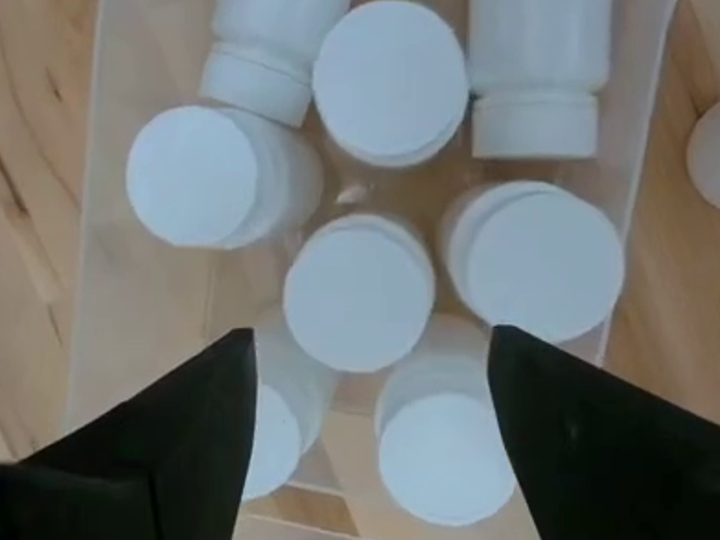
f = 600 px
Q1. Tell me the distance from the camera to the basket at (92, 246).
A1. 232 mm

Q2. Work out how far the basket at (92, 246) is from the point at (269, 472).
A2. 128 mm

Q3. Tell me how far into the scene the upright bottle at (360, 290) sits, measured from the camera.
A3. 145 mm

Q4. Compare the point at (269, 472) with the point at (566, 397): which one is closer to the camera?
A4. the point at (566, 397)

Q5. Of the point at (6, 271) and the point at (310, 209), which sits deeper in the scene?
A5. the point at (6, 271)

